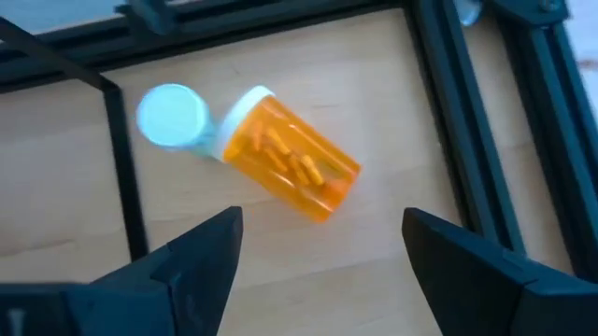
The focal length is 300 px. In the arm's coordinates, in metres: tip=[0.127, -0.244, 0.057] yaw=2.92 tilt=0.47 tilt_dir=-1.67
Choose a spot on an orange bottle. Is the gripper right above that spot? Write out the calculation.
Orange bottle: at (284, 165)
Spot straight below the gripper: (323, 211)
Error right in the picture ≈ -0.021 m
Error up in the picture ≈ 0.025 m
Picture right, in the arm's axes = (cos(yaw), sin(yaw)) = (cos(2.92), sin(2.92)) = (-0.976, 0.220)
Picture up, in the arm's axes = (-sin(yaw), cos(yaw)) = (-0.220, -0.976)
Move = error right · picture right + error up · picture up = -0.021 · (-0.976, 0.220) + 0.025 · (-0.220, -0.976) = (0.015, -0.029) m
Goal = tip + move = (0.127, -0.244) + (0.015, -0.029) = (0.142, -0.273) m
Distance to move = √(0.015² + (-0.029)²) = 0.033 m
Lined up (within 0.02 m)? 0.033 ≥ 0.02, so no
